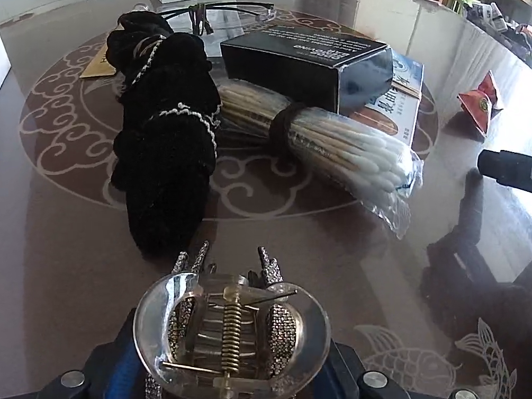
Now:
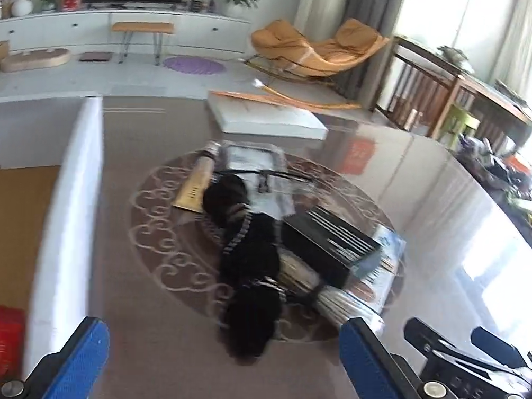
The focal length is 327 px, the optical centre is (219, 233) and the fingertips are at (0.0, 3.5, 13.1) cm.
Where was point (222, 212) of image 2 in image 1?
[128, 53]
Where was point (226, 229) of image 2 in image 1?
[131, 68]
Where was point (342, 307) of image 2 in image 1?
[336, 137]
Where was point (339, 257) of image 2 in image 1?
[315, 59]
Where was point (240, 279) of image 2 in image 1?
[140, 124]
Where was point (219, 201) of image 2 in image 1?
[124, 42]
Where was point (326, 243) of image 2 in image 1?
[291, 49]
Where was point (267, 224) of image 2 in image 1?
[189, 46]
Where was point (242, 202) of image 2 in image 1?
[157, 35]
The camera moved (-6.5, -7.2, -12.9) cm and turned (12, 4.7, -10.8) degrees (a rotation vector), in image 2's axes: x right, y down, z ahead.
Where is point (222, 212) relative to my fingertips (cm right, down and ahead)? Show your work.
In image 1: (128, 53)
Lens distortion: too large to triangulate
Depth ~ 35.1 cm
Right of the camera = (x - centre x) * depth / focal length = (222 - 219) * 35.1 / 327 = 0.3 cm
Down from the camera = (y - centre y) * depth / focal length = (212 - 233) * 35.1 / 327 = -2.3 cm
Offset = (right, down, depth) - fingertips = (0.3, -2.3, 35.1) - (0.0, 3.5, 13.1) = (0.3, -5.8, 22.0) cm
Between the fingers? no
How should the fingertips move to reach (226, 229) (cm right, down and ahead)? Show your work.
In image 1: (131, 68)
Lens distortion: too large to triangulate
Depth ~ 33.6 cm
Right of the camera = (x - centre x) * depth / focal length = (226 - 219) * 33.6 / 327 = 0.7 cm
Down from the camera = (y - centre y) * depth / focal length = (229 - 233) * 33.6 / 327 = -0.4 cm
Offset = (right, down, depth) - fingertips = (0.7, -0.4, 33.6) - (0.0, 3.5, 13.1) = (0.7, -3.9, 20.5) cm
Between the fingers? no
